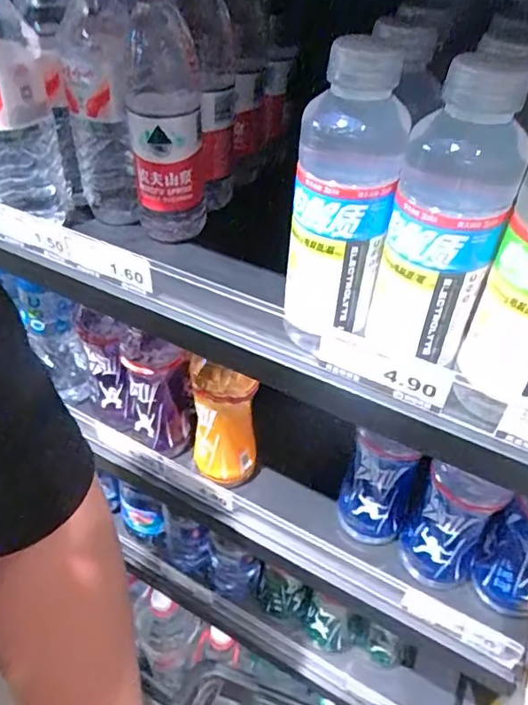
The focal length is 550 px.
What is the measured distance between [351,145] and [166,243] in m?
0.241

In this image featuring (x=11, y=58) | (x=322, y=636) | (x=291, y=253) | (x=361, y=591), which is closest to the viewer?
(x=291, y=253)

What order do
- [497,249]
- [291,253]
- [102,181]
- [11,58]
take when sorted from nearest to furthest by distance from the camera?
1. [497,249]
2. [291,253]
3. [11,58]
4. [102,181]

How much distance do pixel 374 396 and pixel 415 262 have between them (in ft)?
0.363

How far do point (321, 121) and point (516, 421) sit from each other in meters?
0.223

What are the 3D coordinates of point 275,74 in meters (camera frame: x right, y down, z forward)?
(0.013, -0.304, 0.581)

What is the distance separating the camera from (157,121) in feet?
1.415

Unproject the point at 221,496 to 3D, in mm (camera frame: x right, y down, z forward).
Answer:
(-47, 156, 611)

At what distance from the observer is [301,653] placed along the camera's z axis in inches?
30.12

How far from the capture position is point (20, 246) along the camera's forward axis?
49.8 cm

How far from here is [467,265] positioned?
1.054 feet

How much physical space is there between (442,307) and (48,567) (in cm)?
28.8

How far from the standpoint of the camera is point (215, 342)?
16.94 inches

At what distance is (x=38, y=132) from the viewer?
1.615 ft

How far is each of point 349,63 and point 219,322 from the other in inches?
8.72

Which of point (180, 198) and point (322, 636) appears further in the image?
point (322, 636)

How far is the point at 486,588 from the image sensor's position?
1.826 ft

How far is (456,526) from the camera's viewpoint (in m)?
0.505

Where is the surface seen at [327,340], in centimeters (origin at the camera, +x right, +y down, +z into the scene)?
(4.5, -0.9, 39.3)

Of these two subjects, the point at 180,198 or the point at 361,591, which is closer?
the point at 180,198

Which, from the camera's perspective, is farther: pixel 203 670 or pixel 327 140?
pixel 203 670

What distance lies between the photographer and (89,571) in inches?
13.98

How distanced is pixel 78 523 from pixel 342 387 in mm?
198
